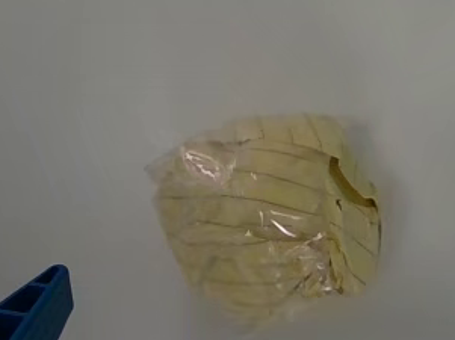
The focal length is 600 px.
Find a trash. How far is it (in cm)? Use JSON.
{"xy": [268, 221], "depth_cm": 15.8}
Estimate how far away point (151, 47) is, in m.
0.23
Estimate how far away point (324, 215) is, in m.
0.16
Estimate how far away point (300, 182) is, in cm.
16.1
